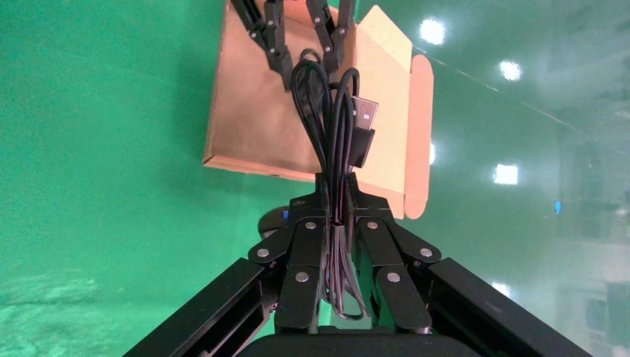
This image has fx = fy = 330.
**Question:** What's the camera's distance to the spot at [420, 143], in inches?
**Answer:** 22.6 inches

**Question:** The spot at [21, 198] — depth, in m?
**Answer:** 0.305 metres

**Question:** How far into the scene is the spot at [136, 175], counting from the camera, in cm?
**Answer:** 35.5 centimetres

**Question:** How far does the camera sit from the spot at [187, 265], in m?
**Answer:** 0.374 metres

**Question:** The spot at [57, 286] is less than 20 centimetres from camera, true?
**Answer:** nope

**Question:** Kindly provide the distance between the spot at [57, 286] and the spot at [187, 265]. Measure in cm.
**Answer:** 12.0 centimetres

